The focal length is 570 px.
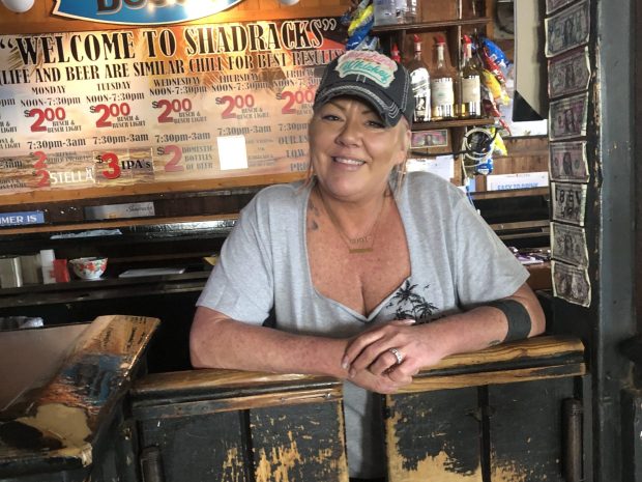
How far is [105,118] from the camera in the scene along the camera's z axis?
3689mm

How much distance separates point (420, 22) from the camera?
9.67 ft

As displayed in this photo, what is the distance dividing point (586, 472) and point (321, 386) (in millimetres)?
570

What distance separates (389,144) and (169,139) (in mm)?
2735

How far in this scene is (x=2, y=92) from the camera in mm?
3596

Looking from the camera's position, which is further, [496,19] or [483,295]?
[496,19]

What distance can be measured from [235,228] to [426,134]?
2.21 metres

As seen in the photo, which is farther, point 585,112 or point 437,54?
point 437,54

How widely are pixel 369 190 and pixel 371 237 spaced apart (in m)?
0.11

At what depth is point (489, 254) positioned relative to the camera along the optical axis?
1.25 meters

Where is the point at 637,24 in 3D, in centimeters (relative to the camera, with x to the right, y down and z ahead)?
(56, -38, 100)

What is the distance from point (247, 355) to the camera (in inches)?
43.4

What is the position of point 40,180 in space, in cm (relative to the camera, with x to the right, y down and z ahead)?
(-182, -39, 370)

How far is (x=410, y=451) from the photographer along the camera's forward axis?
3.47 feet

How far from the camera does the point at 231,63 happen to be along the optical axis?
3691 millimetres

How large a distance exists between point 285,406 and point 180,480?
0.23m

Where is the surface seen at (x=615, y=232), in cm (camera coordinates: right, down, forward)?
(54, -2, 105)

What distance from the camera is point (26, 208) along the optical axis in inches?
146

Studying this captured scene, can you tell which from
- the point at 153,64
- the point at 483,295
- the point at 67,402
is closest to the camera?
the point at 67,402

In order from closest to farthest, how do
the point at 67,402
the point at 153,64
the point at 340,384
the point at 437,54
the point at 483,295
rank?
the point at 67,402 < the point at 340,384 < the point at 483,295 < the point at 437,54 < the point at 153,64

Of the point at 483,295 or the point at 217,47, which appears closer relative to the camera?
the point at 483,295

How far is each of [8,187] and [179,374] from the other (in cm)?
326

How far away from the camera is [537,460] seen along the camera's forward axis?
1105 mm
